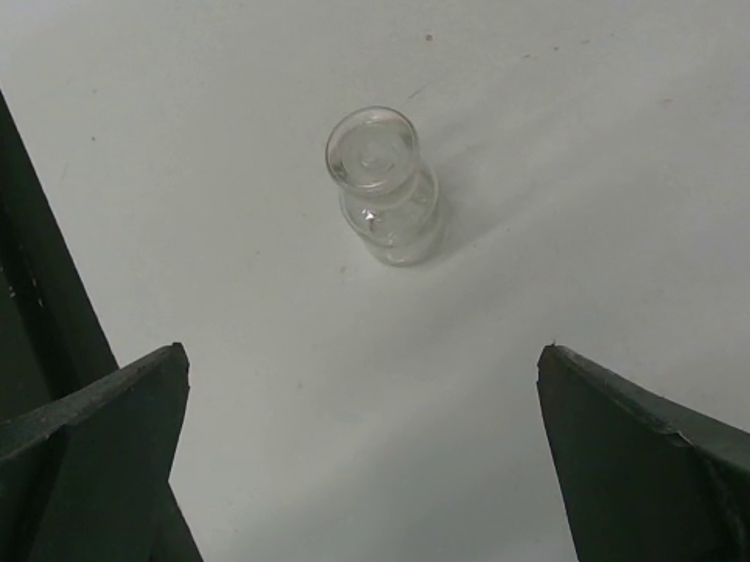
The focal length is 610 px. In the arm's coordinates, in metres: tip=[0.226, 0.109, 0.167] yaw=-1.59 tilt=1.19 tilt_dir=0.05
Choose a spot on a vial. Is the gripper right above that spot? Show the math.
Vial: at (388, 196)
Where the gripper would land: (422, 416)
Gap right in the picture: about -0.005 m
Gap up in the picture: about 0.080 m
Picture right, in the arm's axes = (cos(yaw), sin(yaw)) = (cos(-1.59), sin(-1.59)) = (-0.019, -1.000)
Picture up, in the arm's axes = (-sin(yaw), cos(yaw)) = (1.000, -0.019)
Move = gap right * picture right + gap up * picture up = -0.005 * (-0.019, -1.000) + 0.080 * (1.000, -0.019) = (0.080, 0.003) m
Goal = tip + move = (0.226, 0.109) + (0.080, 0.003) = (0.306, 0.112) m
Length of the move = sqrt(0.080^2 + 0.003^2) = 0.080 m
Lined up (within 0.02 m)? 0.080 >= 0.02, so no
